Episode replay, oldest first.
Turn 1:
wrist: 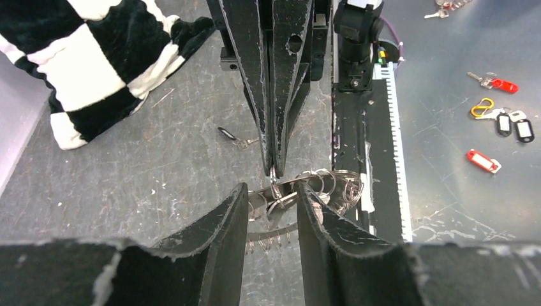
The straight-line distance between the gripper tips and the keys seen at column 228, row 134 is 17.3 inches.
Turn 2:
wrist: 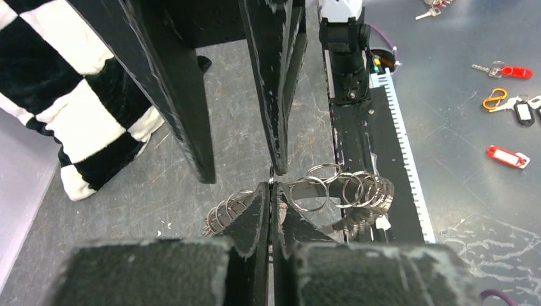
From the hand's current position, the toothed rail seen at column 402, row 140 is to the right.
